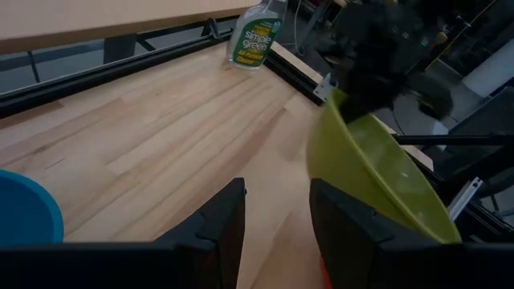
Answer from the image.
The lateral and vertical move bringing the gripper in line with the blue bowl near (30, 217) is 22.9 cm left and 9.2 cm down.
The gripper's remaining advance to be level with the blue bowl near (30, 217) is 11.2 cm.
